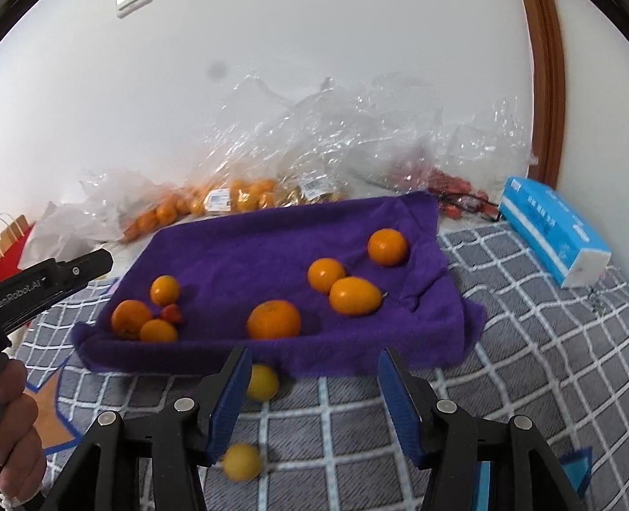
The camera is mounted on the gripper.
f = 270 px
Prompt: The bigger orange at <273, 320> or the round orange at <387, 246>, which one's closer?
Response: The bigger orange.

Prompt: The oval orange fruit at <355, 295> or the purple towel-lined tray at <229, 265>, which one's closer?
Response: The oval orange fruit.

Prompt: Point <509, 112> or the grey checked blanket at <532, 357>, which one's closer?
Response: The grey checked blanket at <532, 357>.

Prompt: Point <337, 382> or point <206, 292>, which one's closer?
Response: Point <337, 382>.

Prompt: Point <123, 111> or point <232, 462>, which one's closer?
Response: Point <232, 462>.

